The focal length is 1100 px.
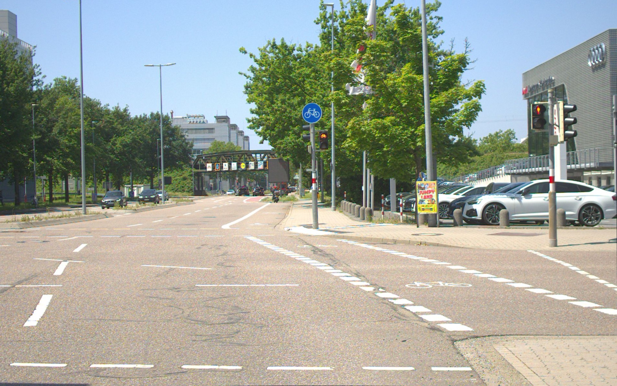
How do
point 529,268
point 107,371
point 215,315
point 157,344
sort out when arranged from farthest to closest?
point 529,268
point 215,315
point 157,344
point 107,371

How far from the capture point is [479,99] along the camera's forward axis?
107 feet

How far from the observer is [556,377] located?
8234 mm

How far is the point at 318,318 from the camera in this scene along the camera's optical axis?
11.6 m

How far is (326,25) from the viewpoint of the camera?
216 ft

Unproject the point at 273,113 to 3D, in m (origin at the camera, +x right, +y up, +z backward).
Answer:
(-2.04, 4.72, -68.95)

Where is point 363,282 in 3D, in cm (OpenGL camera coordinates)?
(79, -128, -1517)

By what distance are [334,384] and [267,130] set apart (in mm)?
60347

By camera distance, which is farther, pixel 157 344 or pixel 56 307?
pixel 56 307

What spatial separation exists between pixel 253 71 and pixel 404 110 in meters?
33.7

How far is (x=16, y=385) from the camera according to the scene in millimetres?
7876

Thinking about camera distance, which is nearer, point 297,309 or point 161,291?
point 297,309

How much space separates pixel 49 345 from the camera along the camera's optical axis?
965cm

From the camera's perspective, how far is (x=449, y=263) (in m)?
18.7

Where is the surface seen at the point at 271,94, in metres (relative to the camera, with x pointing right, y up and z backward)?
(-2.50, 6.70, -78.68)

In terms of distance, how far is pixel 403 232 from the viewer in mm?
27536

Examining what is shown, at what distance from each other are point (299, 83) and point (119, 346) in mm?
55923

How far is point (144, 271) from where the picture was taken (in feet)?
57.6

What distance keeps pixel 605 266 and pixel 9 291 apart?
9251mm

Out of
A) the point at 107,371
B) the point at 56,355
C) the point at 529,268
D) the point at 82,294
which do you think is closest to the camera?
the point at 107,371

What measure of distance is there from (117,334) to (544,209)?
77.0 feet

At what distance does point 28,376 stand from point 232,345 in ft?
6.75

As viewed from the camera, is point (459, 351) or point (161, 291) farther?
point (161, 291)
